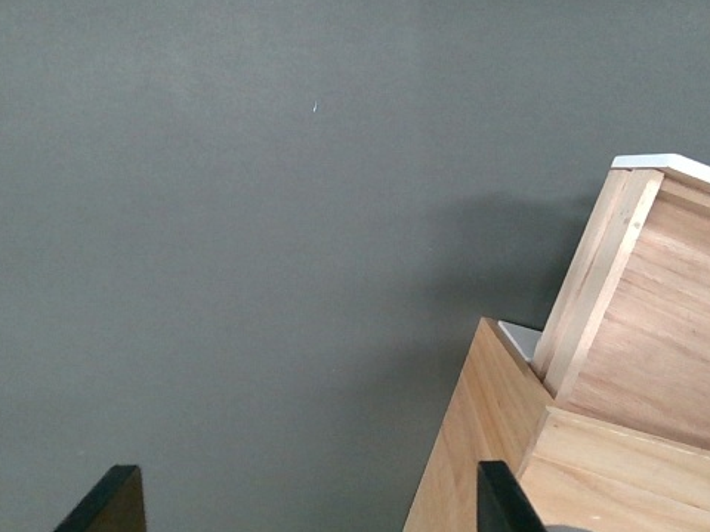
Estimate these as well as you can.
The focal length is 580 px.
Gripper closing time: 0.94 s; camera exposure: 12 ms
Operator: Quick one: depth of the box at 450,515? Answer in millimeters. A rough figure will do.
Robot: 476
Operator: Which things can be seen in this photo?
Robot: Wooden box-like structures, a grey surface and dark gripper fingers
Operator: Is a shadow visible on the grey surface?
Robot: Yes, it is.
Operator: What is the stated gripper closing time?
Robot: The stated gripper closing time is 0.94 s.
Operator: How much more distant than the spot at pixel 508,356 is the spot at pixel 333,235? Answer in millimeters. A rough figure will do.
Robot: 91
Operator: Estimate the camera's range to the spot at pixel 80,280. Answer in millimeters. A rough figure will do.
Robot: 559
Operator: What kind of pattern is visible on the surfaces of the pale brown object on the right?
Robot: Wood grain
